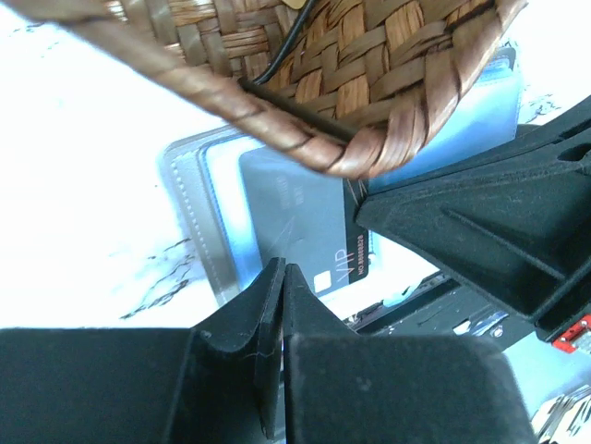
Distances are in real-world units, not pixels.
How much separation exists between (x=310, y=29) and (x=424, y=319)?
0.697 ft

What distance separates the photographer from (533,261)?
0.431ft

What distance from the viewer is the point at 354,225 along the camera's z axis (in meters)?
0.166

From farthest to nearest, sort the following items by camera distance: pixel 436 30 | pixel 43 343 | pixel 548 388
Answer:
pixel 548 388 → pixel 436 30 → pixel 43 343

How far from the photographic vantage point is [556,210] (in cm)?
12.7

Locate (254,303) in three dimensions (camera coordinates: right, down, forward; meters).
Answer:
(-0.012, 0.021, 0.097)

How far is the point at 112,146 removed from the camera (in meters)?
0.115

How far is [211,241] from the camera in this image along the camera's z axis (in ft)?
0.482

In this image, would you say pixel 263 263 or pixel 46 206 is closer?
pixel 46 206

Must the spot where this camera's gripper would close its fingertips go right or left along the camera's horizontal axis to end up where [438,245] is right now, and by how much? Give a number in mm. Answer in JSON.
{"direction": "right", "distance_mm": 65}

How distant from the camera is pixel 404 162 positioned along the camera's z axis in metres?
0.061

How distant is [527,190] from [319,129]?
0.307 feet

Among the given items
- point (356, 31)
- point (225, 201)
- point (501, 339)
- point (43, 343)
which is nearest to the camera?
point (43, 343)

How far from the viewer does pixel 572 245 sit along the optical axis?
0.128 m

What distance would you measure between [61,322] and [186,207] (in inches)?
2.56

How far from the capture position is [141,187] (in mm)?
125

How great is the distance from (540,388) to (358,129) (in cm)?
54.2

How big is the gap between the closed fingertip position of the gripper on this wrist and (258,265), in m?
0.011

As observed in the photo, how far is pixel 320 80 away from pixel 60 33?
0.071m

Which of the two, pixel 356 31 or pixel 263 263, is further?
pixel 263 263

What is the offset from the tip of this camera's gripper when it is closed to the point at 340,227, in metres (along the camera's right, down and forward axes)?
(0.025, -0.018, 0.013)

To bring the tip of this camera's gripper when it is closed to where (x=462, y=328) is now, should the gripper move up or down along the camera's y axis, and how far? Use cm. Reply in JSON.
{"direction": "down", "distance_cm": 6.3}

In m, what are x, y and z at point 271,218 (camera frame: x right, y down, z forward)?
(-0.010, -0.003, 0.143)

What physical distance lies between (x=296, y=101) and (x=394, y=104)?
3.5 cm

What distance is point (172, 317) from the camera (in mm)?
158

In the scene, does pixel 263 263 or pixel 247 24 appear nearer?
pixel 247 24

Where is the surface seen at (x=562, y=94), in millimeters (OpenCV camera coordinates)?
(148, -74, 200)
